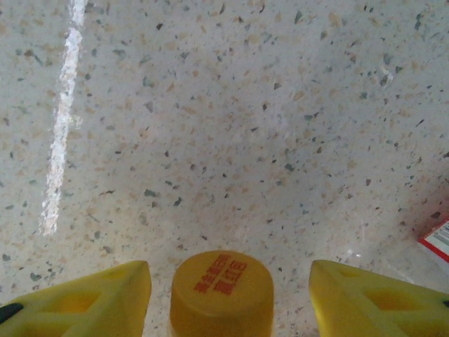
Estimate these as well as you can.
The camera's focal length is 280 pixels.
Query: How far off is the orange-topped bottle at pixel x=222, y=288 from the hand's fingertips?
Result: Approx. 0.016 meters.
